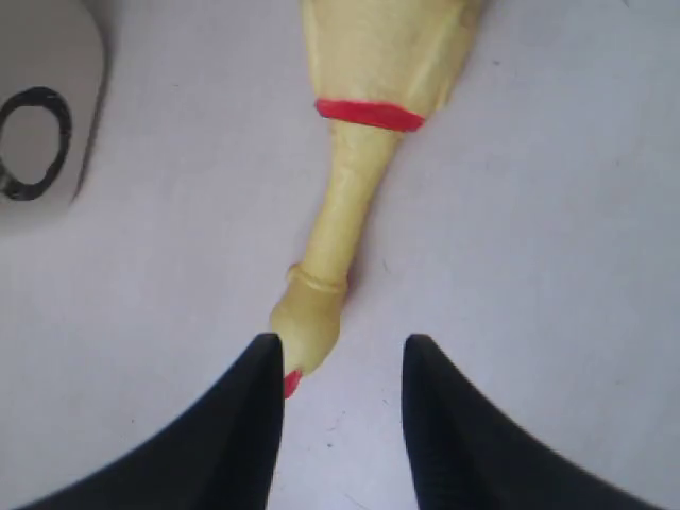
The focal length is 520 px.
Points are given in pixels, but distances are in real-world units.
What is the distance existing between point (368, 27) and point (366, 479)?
0.26 metres

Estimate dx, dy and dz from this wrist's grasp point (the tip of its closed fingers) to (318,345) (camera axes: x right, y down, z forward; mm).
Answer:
(-12, 24, 137)

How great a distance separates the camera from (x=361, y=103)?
23.4 centimetres

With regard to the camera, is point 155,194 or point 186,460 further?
point 155,194

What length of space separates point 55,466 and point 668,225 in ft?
1.42

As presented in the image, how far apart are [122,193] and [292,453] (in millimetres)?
199

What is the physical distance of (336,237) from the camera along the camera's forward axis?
10.24 inches

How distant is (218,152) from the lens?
1.041 feet

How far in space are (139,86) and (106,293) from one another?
13.9 centimetres

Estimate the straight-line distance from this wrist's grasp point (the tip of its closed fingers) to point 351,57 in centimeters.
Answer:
15.3

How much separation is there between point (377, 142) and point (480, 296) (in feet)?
0.35

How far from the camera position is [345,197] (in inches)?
9.99

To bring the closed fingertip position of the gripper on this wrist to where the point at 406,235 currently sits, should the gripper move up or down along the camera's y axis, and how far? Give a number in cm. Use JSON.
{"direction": "up", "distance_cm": 3.0}

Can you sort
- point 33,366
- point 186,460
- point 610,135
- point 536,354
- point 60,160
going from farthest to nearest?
point 33,366 → point 60,160 → point 536,354 → point 610,135 → point 186,460

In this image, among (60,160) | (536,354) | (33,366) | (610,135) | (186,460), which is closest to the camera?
(186,460)

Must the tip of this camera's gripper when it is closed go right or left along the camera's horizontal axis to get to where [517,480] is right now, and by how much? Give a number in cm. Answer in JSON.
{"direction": "right", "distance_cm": 2.0}

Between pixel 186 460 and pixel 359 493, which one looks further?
pixel 359 493

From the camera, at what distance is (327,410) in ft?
1.06

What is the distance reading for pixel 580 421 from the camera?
0.28 metres

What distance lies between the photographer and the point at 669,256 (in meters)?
0.26

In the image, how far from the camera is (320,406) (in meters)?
0.32

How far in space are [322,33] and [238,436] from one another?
0.636 feet

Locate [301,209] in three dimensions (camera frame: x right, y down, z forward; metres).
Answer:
(-0.022, -0.013, 0.308)

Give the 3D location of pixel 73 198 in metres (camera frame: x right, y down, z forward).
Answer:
(-0.174, -0.022, 0.347)

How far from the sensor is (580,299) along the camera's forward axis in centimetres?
27.1

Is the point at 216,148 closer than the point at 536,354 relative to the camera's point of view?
No

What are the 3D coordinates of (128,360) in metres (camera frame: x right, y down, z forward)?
(-0.143, 0.088, 0.359)
